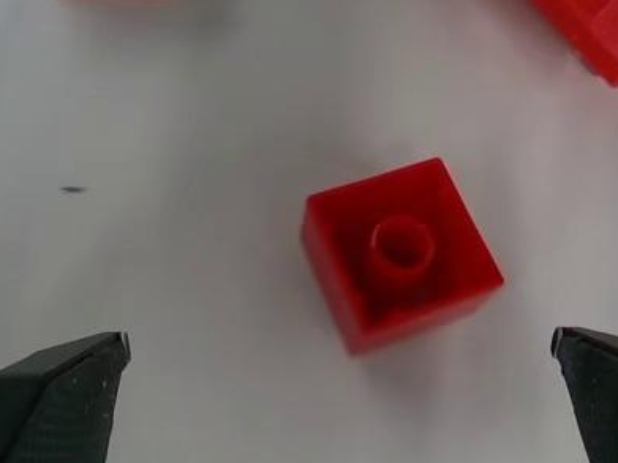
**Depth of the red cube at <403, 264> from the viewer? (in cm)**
13.6 cm.

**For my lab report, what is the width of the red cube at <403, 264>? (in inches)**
1.4 in.

